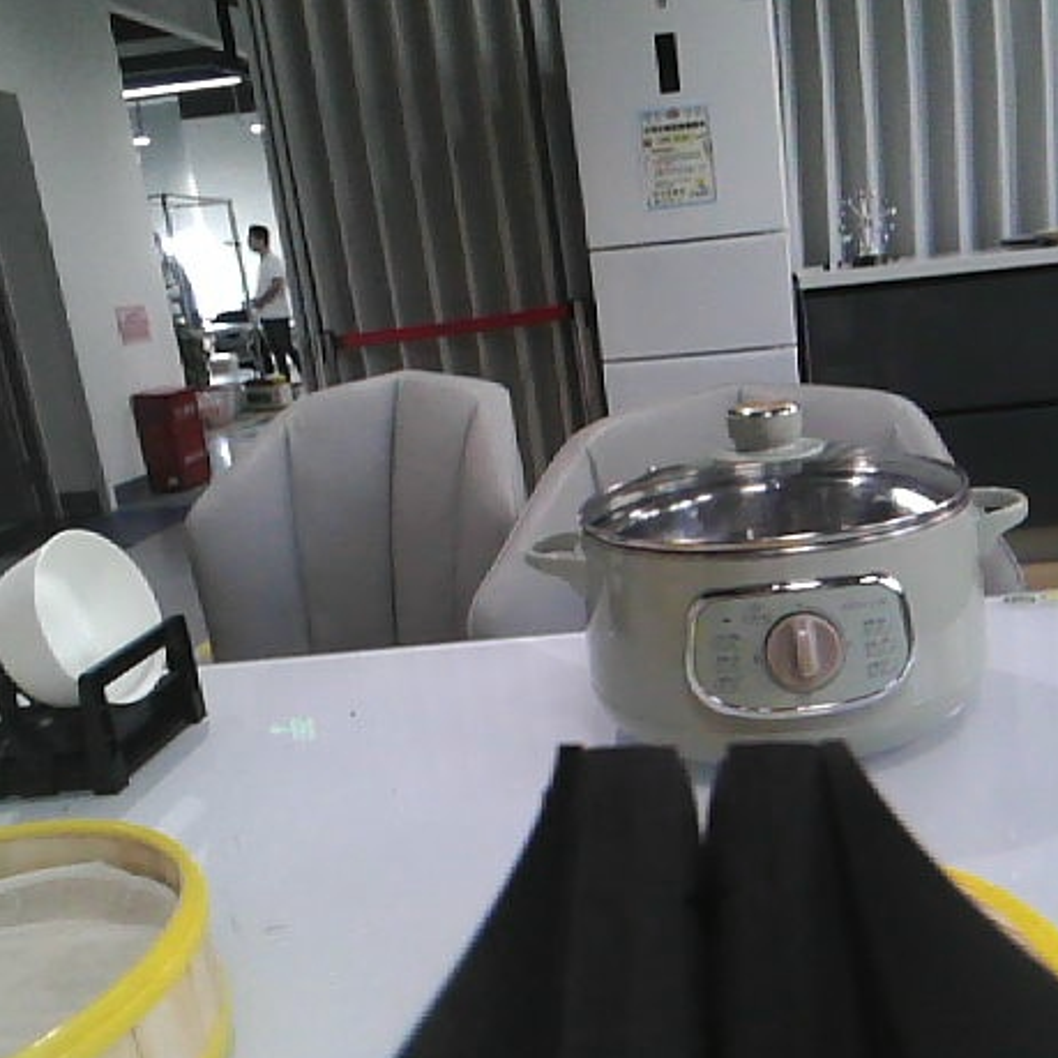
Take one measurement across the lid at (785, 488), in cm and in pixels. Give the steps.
Physical size ≈ 23.1 cm
Opposite edges: (589, 500), (967, 478)
Size in pixels = √((967 - 589)² + (500 - 478)²) = 379 px
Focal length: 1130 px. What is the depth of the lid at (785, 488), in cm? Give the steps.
Distance from the camera = focal length · physical size / size in pixels = 1130 · 23.1 / 379 = 68.9 cm
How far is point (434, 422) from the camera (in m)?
1.61
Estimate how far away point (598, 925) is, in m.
0.09
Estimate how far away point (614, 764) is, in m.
0.11
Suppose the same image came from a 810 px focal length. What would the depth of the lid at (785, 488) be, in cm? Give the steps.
Distance from the camera = focal length · physical size / size in pixels = 810 · 23.1 / 379 = 49.4 cm
